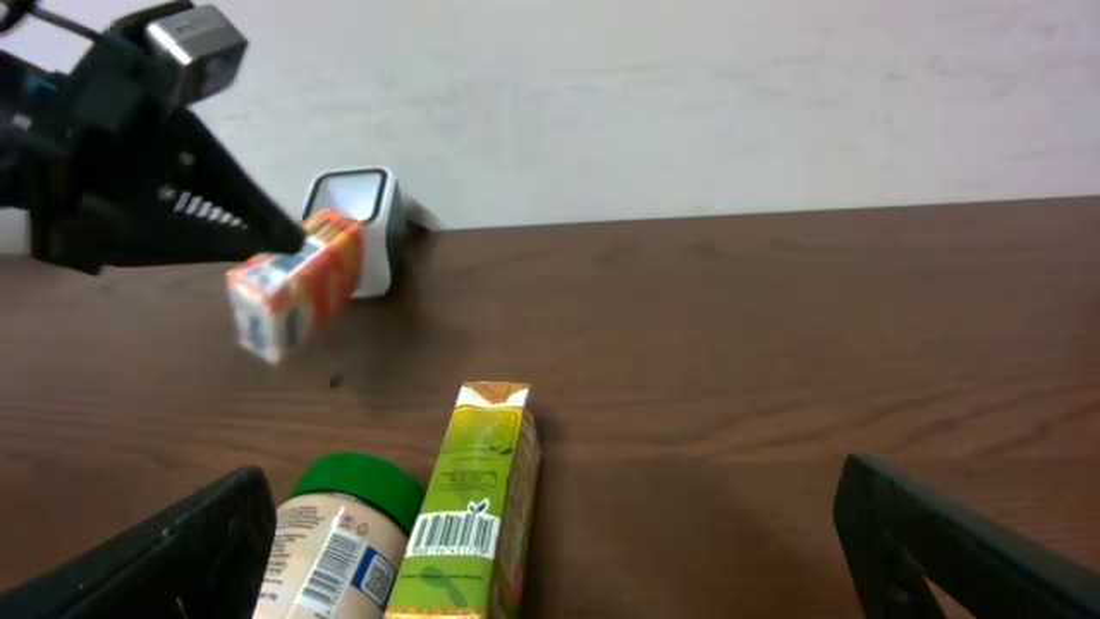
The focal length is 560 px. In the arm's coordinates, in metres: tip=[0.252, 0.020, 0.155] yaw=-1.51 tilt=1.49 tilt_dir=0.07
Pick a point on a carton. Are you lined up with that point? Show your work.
Carton: at (459, 575)
Going straight down, the gripper lands: below the image
Gap right in the image ~ -0.042 m
Gap up in the image ~ 0.064 m
Image right, in the arm's axes = (cos(yaw), sin(yaw)) = (cos(-1.51), sin(-1.51)) = (0.061, -0.998)
Image up, in the arm's axes = (-sin(yaw), cos(yaw)) = (0.998, 0.061)
Move = gap right * image right + gap up * image up = -0.042 * (0.061, -0.998) + 0.064 * (0.998, 0.061) = (0.061, 0.046) m
Goal = tip + move = (0.252, 0.020) + (0.061, 0.046) = (0.313, 0.066) m
Length of the move = sqrt(0.061**2 + 0.046**2) = 0.076 m
Lined up (within 0.02 m)? 0.076 >= 0.02, so no
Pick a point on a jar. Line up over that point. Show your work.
Jar: at (349, 509)
Going straight down, the gripper lands: below the image
Gap right in the image ~ -0.090 m
Gap up in the image ~ 0.090 m
Image right, in the arm's axes = (cos(yaw), sin(yaw)) = (cos(-1.51), sin(-1.51)) = (0.061, -0.998)
Image up, in the arm's axes = (-sin(yaw), cos(yaw)) = (0.998, 0.061)
Move = gap right * image right + gap up * image up = -0.090 * (0.061, -0.998) + 0.090 * (0.998, 0.061) = (0.084, 0.095) m
Goal = tip + move = (0.252, 0.020) + (0.084, 0.095) = (0.336, 0.115) m
Length of the move = sqrt(0.084**2 + 0.095**2) = 0.127 m
Lined up before the move (within 0.02 m)? 0.127 >= 0.02, so no
